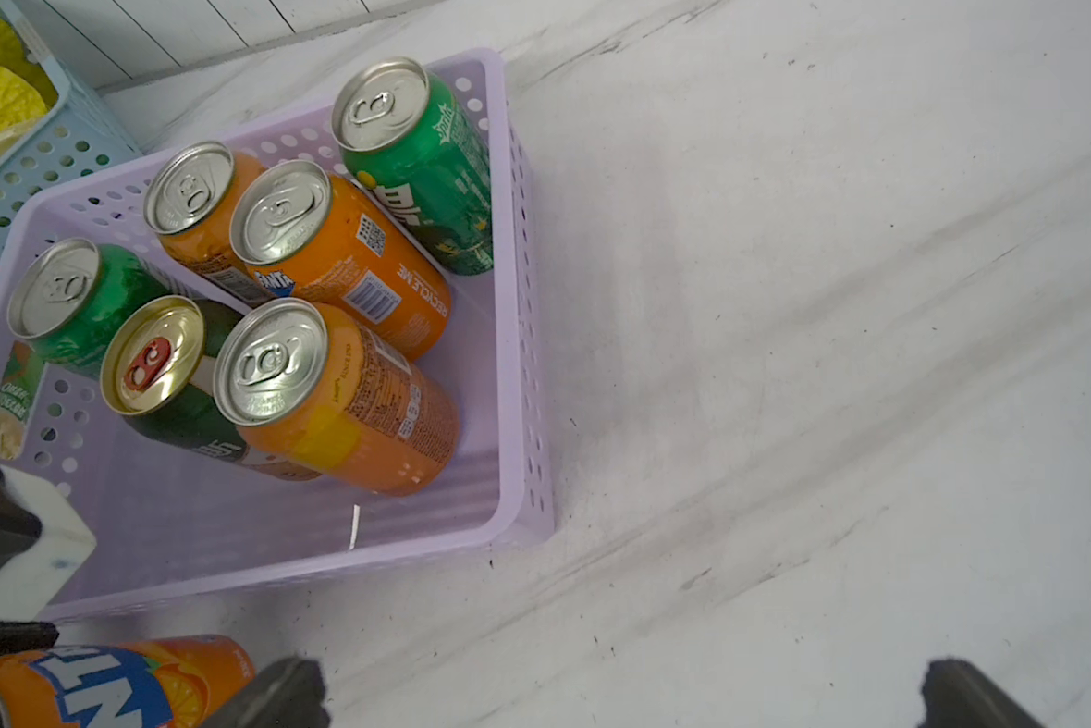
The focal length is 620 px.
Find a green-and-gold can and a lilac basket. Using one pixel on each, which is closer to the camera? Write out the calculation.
Green-and-gold can: pixel (414, 147), depth ~ 30.0 cm
Lilac basket: pixel (198, 525), depth ~ 37.7 cm
Compare the depths: 30.0 < 37.7
Closer to the camera: green-and-gold can
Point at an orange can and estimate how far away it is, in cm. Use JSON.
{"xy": [322, 243], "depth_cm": 28.7}
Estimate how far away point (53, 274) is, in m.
0.32
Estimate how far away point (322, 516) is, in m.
0.36
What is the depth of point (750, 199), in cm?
37.0
